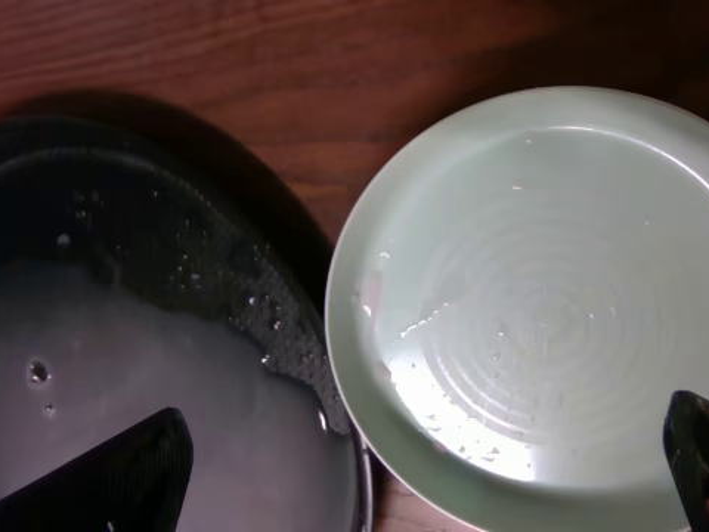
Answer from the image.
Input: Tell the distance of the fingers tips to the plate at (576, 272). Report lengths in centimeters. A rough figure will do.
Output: Around 13 centimeters.
